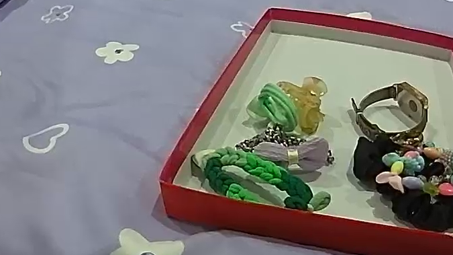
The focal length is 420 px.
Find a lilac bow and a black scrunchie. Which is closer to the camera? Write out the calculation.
Lilac bow: at (309, 155), depth ≈ 26.0 cm
Black scrunchie: at (429, 213), depth ≈ 21.6 cm
Compare the depths: 21.6 < 26.0
Answer: black scrunchie
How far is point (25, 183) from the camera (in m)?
0.260
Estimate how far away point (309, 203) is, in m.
0.224
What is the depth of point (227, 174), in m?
0.261
